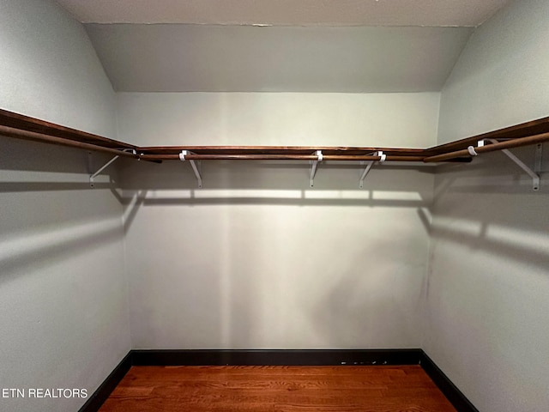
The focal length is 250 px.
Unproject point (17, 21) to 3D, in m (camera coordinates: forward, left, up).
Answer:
(1.02, 1.06, 0.76)

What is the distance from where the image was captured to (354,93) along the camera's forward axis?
171 centimetres

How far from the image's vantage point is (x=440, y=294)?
67.1 inches

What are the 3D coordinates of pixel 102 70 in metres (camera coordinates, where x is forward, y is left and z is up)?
(1.54, 1.08, 0.85)

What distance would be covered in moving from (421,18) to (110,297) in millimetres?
2480

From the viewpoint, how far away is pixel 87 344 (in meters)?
1.42

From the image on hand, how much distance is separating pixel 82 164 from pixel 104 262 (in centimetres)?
62

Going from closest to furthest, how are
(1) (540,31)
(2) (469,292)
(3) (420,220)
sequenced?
1. (1) (540,31)
2. (2) (469,292)
3. (3) (420,220)

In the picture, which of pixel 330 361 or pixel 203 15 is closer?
pixel 203 15

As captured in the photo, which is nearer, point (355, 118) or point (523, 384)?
point (523, 384)

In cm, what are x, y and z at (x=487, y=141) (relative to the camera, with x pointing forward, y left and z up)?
(112, -97, 30)

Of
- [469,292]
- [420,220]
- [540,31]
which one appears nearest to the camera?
[540,31]

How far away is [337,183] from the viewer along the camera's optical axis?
1.77m

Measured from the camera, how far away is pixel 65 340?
1269 mm

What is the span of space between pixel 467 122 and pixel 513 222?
64cm

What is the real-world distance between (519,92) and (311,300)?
1669mm

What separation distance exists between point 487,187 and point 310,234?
106cm

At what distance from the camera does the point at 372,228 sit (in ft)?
5.92

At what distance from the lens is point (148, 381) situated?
1.71m

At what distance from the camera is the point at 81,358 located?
4.52ft

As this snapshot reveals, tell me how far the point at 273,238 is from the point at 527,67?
160 centimetres

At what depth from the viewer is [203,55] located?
1.50 metres

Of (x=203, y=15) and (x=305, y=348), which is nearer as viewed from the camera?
(x=203, y=15)
